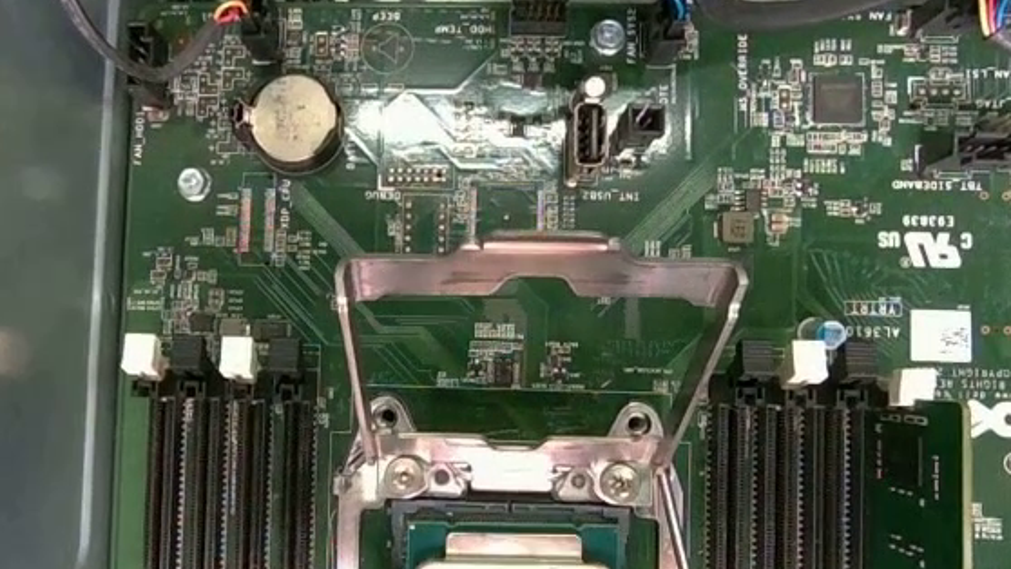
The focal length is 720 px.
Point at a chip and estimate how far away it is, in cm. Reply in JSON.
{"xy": [836, 91], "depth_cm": 16.0}
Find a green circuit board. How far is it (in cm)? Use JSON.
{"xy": [779, 171], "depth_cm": 16.0}
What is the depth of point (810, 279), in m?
0.159
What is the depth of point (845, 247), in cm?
15.9
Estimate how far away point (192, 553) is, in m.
0.159
